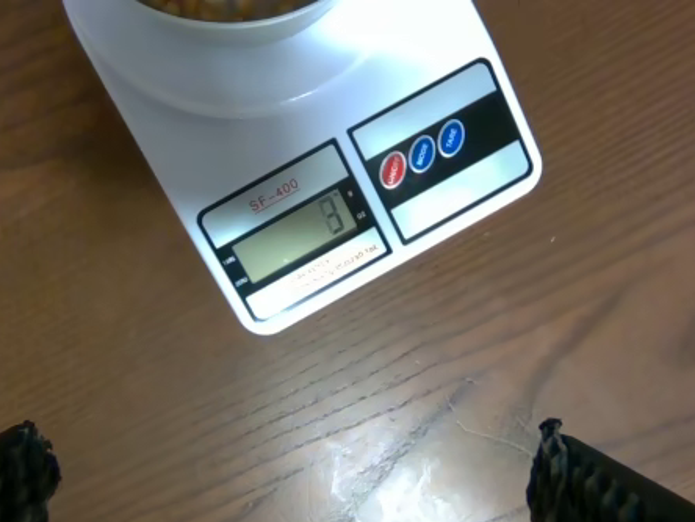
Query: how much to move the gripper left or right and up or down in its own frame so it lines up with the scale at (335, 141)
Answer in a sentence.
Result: The gripper should go 2 centimetres to the right and 3 centimetres up.
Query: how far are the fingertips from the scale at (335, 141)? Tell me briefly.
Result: I'd put it at 15 centimetres.
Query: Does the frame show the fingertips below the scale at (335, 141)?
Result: Yes.
